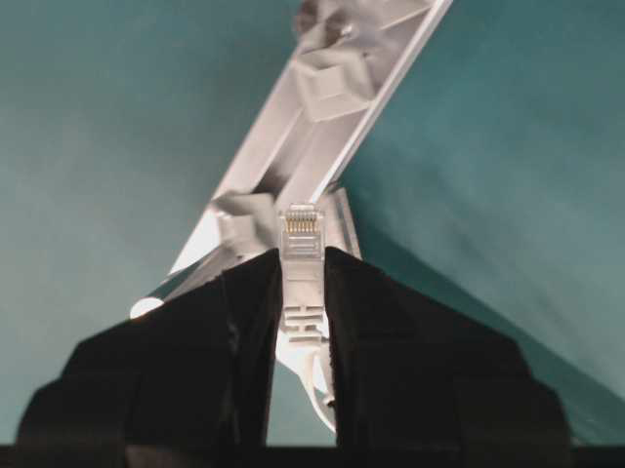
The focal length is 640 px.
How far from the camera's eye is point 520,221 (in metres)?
0.211

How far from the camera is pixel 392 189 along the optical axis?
22.2 centimetres

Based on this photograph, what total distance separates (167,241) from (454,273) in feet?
0.368

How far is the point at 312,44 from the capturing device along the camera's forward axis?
0.183m

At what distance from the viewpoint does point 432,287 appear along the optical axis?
226 millimetres

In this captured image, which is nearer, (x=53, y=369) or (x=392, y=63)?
(x=392, y=63)

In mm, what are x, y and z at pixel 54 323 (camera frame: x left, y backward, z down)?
(112, -279, 35)

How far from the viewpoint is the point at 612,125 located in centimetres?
19.6

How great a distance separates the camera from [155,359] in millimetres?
82

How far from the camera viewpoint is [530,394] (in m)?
0.076

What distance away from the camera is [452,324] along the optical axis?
0.095 meters

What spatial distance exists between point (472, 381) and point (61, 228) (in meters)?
0.227

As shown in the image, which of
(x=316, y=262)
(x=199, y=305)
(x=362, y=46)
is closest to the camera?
(x=199, y=305)

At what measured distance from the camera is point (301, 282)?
0.155m

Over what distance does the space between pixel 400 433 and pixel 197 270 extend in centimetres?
12.1

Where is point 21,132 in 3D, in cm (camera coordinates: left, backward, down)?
(11.8, -26.1, -4.6)

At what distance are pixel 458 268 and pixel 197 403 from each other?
0.161 m

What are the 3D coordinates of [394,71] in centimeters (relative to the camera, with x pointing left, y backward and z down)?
(-2.4, -18.1, -4.9)

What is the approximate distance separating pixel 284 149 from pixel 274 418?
0.117 meters

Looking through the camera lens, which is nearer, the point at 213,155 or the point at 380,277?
the point at 380,277

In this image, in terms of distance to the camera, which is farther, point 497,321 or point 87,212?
point 87,212

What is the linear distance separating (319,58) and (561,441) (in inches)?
5.38

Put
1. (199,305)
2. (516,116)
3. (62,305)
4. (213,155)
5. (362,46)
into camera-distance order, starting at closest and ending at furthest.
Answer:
1. (199,305)
2. (362,46)
3. (516,116)
4. (213,155)
5. (62,305)
